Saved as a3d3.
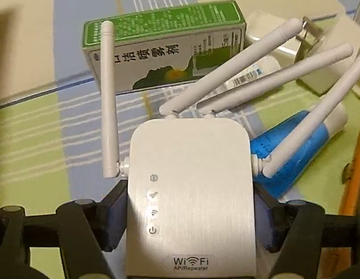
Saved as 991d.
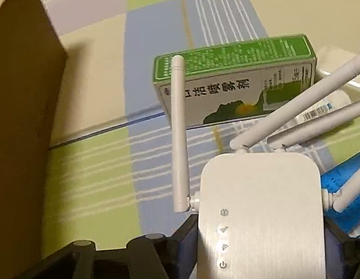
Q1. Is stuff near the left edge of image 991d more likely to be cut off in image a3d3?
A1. yes

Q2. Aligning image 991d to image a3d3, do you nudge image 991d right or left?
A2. left

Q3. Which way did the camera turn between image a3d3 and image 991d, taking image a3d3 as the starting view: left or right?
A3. left

